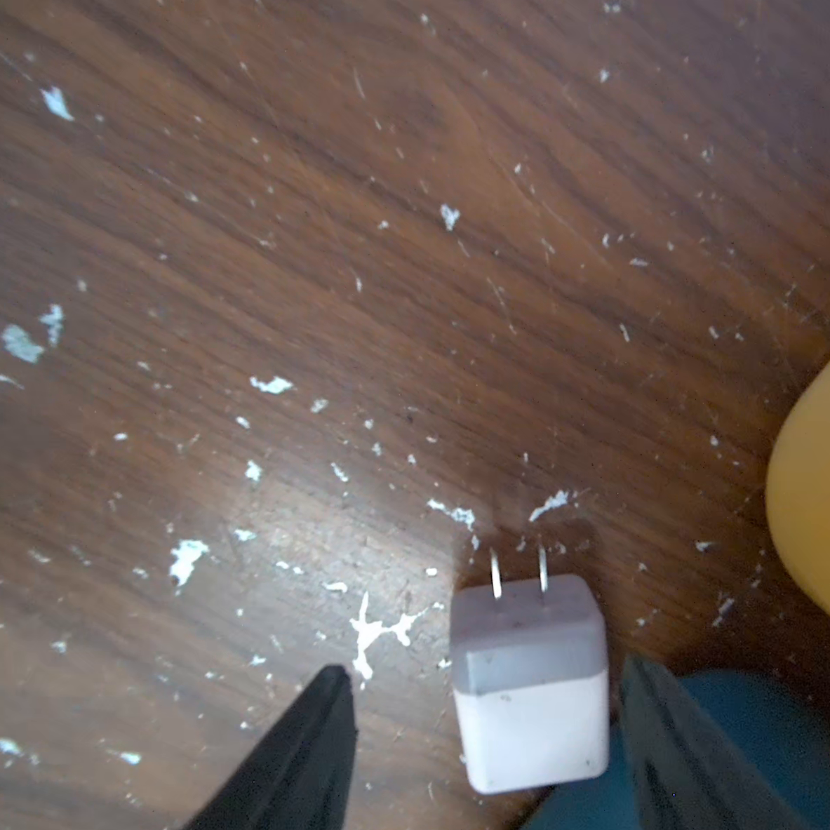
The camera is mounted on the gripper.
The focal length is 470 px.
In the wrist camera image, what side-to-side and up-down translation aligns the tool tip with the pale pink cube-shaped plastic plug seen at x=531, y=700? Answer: 1 cm to the right and 3 cm down in the gripper's own frame.
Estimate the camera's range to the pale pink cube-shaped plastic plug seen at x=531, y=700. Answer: Close to 13 cm.
